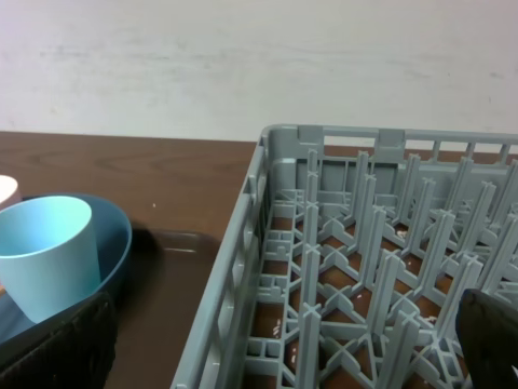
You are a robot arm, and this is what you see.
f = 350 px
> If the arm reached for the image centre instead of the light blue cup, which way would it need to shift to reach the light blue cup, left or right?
Left.
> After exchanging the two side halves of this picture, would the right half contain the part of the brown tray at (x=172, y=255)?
Yes.
